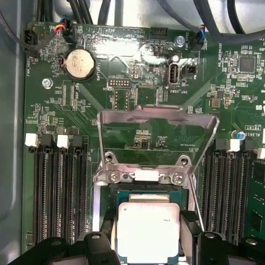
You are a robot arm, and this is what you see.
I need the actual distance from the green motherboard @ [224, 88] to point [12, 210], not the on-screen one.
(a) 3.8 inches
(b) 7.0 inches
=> (b)
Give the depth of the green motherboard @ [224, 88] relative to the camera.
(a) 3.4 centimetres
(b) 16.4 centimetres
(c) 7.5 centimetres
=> (b)
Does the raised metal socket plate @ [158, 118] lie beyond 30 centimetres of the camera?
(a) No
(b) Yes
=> (a)
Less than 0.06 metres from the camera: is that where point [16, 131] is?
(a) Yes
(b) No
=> (b)
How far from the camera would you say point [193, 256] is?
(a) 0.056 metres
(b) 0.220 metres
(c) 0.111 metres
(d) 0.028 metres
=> (c)
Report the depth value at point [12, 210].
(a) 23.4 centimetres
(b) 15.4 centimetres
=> (b)
